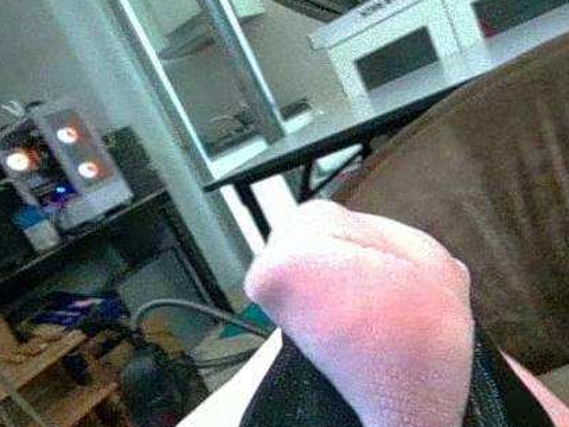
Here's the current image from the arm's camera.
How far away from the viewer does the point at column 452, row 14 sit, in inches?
I'd estimate 52.7 inches.

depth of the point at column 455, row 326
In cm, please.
Approximately 6.2 centimeters.

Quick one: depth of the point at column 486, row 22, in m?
Looks like 1.300 meters.

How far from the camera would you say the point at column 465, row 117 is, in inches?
Roughly 27.2 inches from the viewpoint.

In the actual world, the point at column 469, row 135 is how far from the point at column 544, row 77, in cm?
It's about 10.6 centimeters.

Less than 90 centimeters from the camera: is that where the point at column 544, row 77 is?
yep

